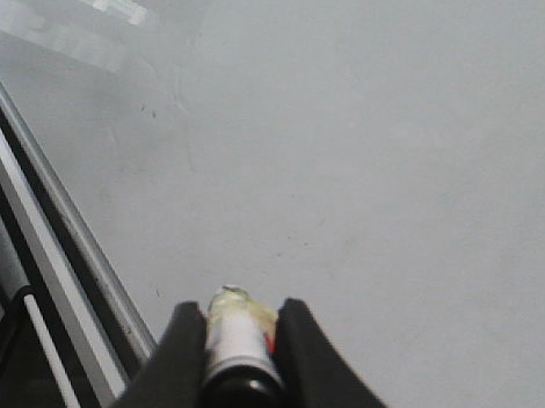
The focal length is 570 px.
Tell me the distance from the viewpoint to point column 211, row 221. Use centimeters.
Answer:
38.1 cm.
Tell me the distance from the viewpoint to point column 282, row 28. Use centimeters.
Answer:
36.6 cm.
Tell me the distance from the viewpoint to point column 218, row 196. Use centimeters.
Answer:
38.1 cm.
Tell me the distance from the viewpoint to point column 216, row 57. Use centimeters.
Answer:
40.7 cm.
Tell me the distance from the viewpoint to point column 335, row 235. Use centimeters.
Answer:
31.3 cm.
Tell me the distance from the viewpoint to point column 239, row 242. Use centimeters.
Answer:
36.0 cm.
